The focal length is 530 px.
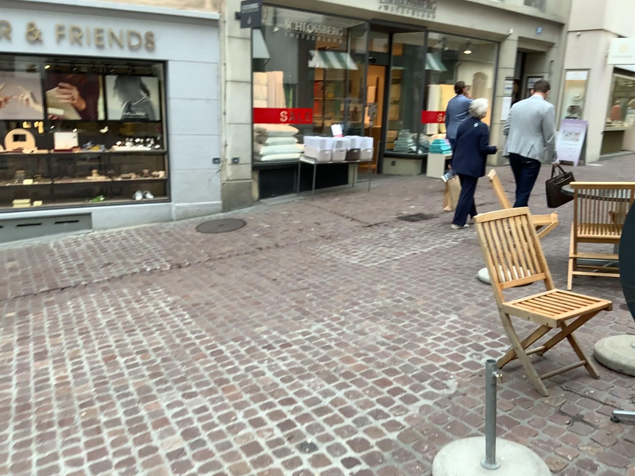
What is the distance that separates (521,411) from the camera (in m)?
2.60

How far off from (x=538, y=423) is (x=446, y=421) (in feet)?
1.37

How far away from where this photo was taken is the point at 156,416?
2789mm

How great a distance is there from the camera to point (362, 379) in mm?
3037

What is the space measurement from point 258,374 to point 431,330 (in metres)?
1.26

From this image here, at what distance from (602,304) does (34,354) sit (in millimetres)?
3620

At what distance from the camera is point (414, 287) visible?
4570 mm

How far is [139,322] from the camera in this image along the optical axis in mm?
4188

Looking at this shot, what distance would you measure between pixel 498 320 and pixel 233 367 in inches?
74.5

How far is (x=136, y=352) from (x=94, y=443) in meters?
1.07

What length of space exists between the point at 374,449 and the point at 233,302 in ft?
7.71

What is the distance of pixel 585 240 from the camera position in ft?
14.1

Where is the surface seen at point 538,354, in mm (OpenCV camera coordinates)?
(1317, 678, 3088)

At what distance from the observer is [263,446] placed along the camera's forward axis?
246cm

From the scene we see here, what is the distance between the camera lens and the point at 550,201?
14.5ft

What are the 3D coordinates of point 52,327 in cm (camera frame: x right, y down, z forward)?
(-206, 70, 419)

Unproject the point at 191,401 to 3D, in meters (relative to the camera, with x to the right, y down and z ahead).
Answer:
(-0.67, 0.90, 2.91)

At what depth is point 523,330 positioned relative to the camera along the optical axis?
3543 millimetres
